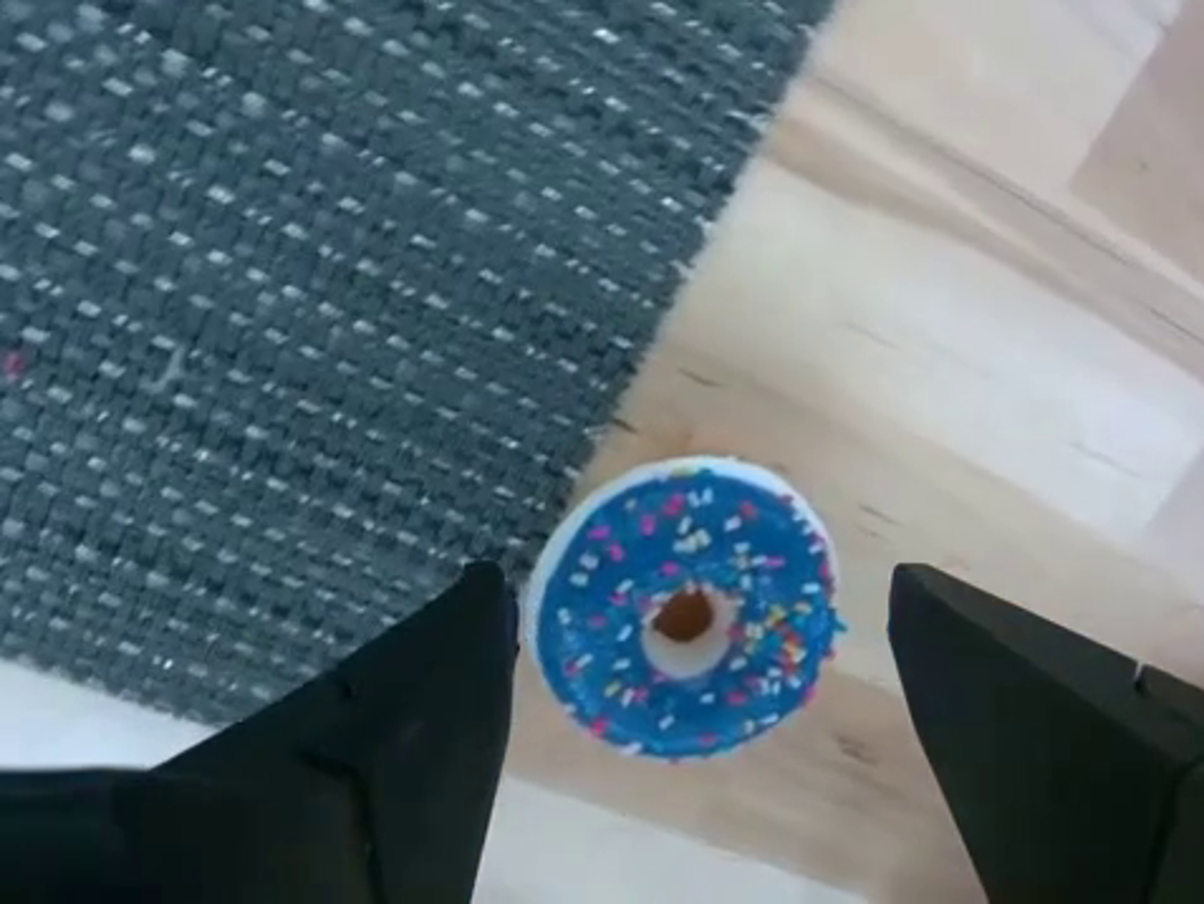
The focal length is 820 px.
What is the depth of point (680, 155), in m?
0.117
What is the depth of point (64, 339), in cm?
11.4
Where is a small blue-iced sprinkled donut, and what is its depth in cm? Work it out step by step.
Pixel: (680, 592)
Edges: (545, 678), (827, 537)
Span in pixels = sqrt((827 - 545)**2 + (678 - 537)**2) = 315 px
Actual span ~ 4.7 cm
Depth = focal length * actual span / span in pixels = 820 * 4.7 / 315 = 12.2 cm
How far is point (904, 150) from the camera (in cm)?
12.1
